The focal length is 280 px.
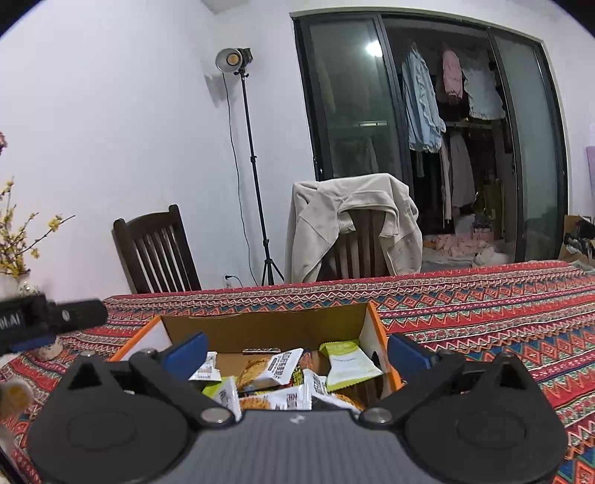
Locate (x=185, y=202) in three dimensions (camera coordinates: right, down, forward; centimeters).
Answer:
(-55.0, -32.2, 123.9)

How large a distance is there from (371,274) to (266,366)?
3.146ft

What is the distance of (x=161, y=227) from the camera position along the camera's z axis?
1.029m

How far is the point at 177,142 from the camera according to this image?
116.6 cm

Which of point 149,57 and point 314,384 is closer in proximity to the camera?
point 314,384

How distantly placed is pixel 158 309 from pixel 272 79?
1706 mm

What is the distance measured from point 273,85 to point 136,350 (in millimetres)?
1860

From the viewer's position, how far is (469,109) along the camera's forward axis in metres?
2.093

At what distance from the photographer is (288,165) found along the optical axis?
1.768 metres

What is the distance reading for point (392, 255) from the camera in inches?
43.64

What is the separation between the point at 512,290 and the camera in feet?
1.457

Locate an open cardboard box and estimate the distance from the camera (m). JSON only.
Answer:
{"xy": [260, 328], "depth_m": 0.390}

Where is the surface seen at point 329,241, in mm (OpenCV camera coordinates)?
(126, -112, 1129)

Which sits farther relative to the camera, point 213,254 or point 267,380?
point 213,254

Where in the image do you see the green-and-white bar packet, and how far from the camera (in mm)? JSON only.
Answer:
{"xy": [348, 359], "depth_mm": 286}

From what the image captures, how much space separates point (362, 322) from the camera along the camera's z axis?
0.374 metres

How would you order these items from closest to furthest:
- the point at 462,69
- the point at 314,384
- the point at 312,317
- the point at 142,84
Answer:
the point at 314,384 < the point at 312,317 < the point at 142,84 < the point at 462,69

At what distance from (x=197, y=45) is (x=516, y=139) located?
247.9cm

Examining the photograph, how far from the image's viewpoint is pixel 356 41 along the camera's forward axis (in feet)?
5.008
